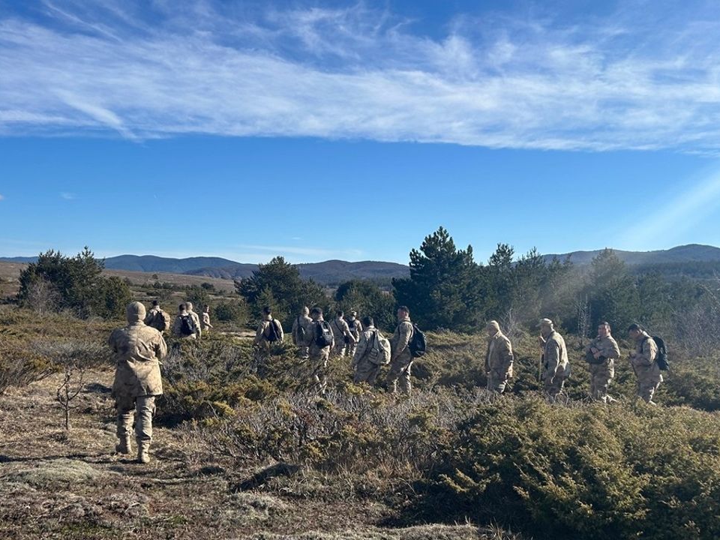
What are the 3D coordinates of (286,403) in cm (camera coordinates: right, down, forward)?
(-74, 136, 608)

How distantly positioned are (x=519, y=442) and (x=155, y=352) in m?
3.44

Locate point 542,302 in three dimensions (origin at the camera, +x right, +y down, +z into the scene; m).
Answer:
(9.19, 1.65, 30.27)

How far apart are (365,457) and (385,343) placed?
184 inches

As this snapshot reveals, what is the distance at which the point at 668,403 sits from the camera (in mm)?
10942

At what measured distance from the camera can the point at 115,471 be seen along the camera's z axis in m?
5.16

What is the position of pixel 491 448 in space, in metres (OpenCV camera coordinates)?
(1.07, 1.46, 4.91)

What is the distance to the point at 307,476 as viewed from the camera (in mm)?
4967

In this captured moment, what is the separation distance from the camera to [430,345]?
749 inches

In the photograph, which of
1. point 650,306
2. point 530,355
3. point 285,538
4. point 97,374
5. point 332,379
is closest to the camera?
point 285,538

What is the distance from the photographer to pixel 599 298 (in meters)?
27.2

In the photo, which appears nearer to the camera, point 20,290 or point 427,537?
point 427,537

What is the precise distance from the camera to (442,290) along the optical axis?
27404 millimetres

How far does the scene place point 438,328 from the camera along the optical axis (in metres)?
26.9

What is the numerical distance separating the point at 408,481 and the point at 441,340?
15.3 metres

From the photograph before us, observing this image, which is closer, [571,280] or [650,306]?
[650,306]

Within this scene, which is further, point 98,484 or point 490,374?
point 490,374

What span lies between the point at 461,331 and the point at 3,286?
29.6 m

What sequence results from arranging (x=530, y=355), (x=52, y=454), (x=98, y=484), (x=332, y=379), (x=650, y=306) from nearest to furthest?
(x=98, y=484), (x=52, y=454), (x=332, y=379), (x=530, y=355), (x=650, y=306)

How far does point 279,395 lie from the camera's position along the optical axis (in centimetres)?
800

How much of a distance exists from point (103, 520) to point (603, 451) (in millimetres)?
3495

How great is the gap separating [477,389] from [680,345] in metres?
15.2

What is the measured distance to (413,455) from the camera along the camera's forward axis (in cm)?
542
